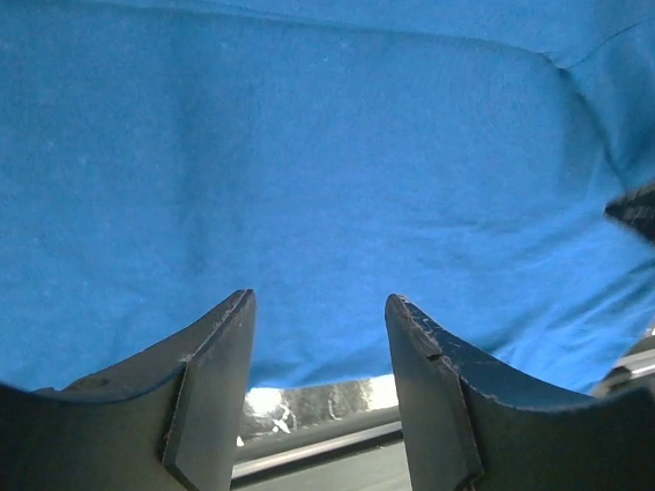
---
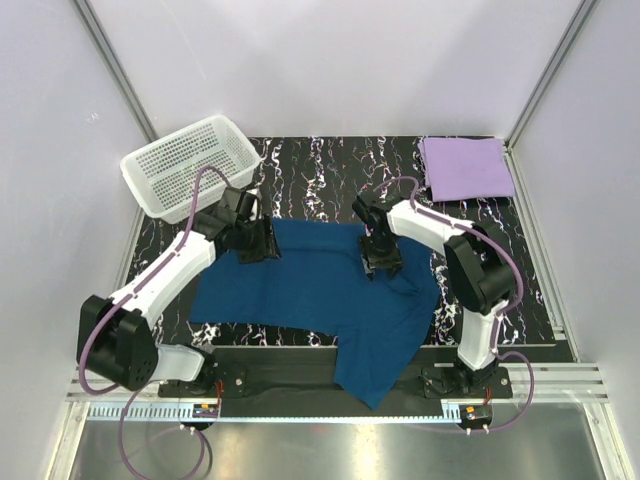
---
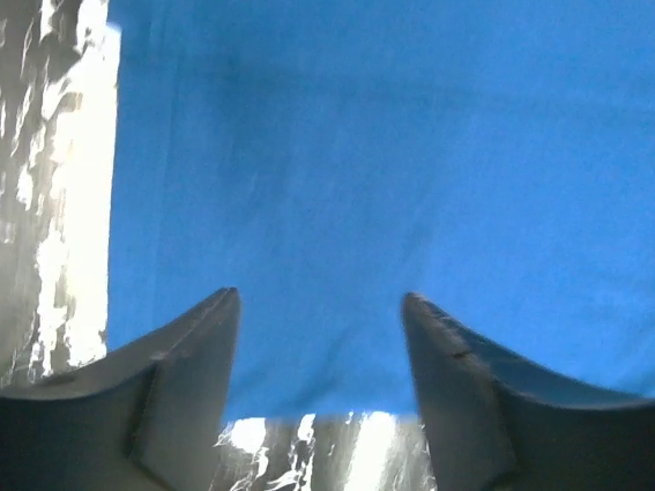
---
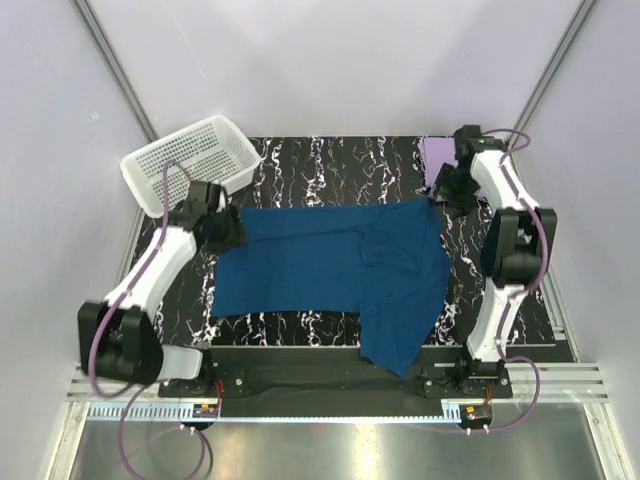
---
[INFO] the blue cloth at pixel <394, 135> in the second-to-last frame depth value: 24.8 cm
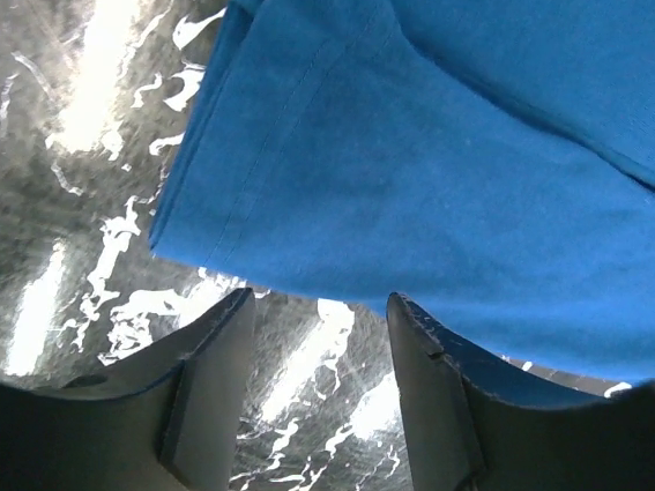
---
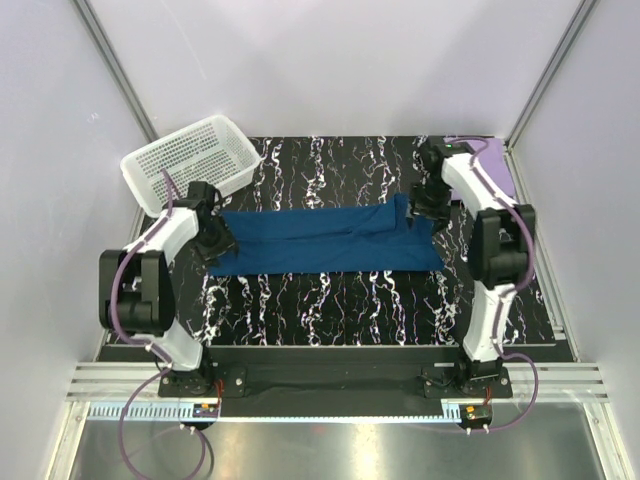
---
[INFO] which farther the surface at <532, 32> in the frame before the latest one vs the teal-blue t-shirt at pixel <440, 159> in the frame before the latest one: the teal-blue t-shirt at pixel <440, 159> in the frame before the latest one
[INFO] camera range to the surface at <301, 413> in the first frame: 32.3 cm
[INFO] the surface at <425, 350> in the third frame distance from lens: 11.8 cm
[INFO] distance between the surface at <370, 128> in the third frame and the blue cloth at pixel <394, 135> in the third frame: 1.5 cm
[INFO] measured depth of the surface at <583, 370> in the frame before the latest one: 25.6 cm
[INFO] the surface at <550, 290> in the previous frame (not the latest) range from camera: 21.3 cm
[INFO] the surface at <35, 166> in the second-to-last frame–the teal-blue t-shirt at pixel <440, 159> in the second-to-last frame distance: 14.1 cm
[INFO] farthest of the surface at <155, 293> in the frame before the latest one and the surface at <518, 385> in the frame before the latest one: the surface at <155, 293> in the frame before the latest one
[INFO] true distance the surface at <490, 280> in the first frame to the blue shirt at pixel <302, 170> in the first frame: 17.1 cm
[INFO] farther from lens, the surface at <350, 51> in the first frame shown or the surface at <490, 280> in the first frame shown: the surface at <490, 280> in the first frame shown
